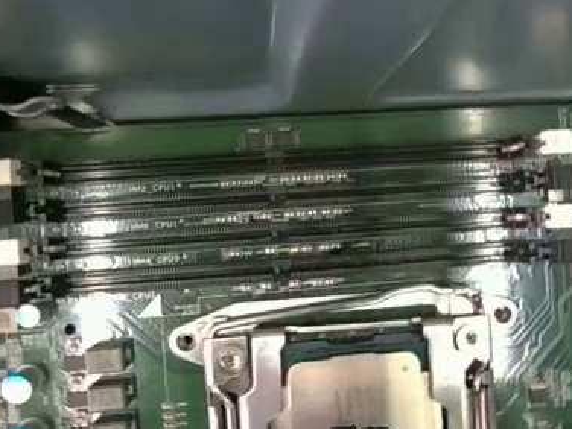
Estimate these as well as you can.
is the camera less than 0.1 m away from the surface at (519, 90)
No
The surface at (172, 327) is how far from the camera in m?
~0.174 m
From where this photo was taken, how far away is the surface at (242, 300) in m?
~0.174 m
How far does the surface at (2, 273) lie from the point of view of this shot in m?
~0.155 m
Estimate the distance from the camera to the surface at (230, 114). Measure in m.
~0.174 m
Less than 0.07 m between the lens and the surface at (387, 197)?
No
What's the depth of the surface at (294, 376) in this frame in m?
~0.168 m
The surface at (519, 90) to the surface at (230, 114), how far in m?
~0.083 m
